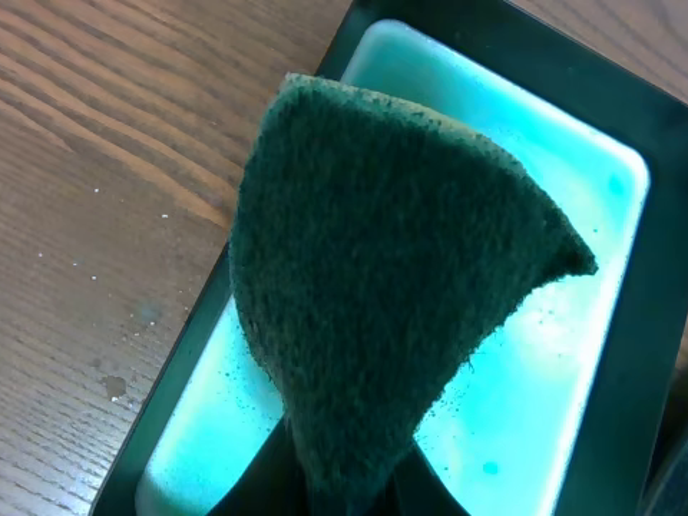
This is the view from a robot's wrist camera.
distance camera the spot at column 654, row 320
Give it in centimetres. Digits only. 21.0
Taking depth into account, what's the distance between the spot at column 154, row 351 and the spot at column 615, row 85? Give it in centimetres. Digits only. 24.3
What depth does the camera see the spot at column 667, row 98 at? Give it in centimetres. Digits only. 21.5
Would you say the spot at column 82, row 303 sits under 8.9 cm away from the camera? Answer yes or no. No.
